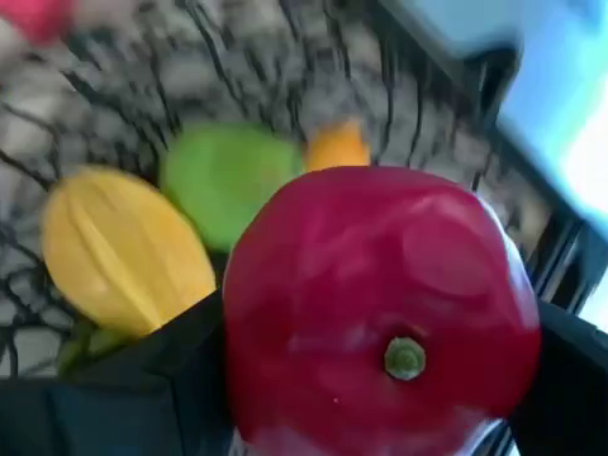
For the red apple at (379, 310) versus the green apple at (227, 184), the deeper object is the green apple.
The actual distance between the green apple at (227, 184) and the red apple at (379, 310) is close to 15.6 cm.
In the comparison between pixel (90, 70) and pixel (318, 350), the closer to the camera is pixel (318, 350).
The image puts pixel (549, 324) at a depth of 7.3 cm.
